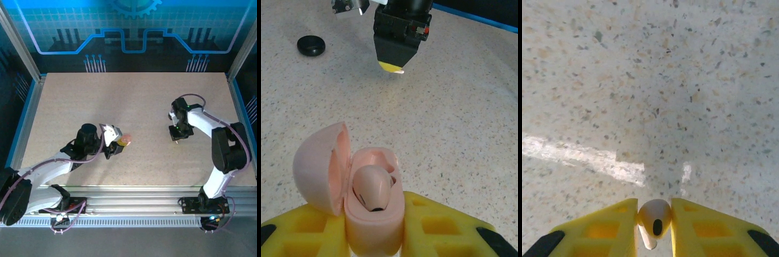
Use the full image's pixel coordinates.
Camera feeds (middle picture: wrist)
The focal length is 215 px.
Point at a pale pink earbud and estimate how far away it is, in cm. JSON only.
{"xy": [372, 188], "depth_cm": 6.6}
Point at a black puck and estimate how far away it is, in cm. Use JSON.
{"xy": [311, 46], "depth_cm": 36.6}
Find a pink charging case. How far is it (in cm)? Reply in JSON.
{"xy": [373, 235], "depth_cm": 6.4}
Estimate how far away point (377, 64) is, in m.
0.385
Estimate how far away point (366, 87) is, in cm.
34.1
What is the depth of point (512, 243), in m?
0.215
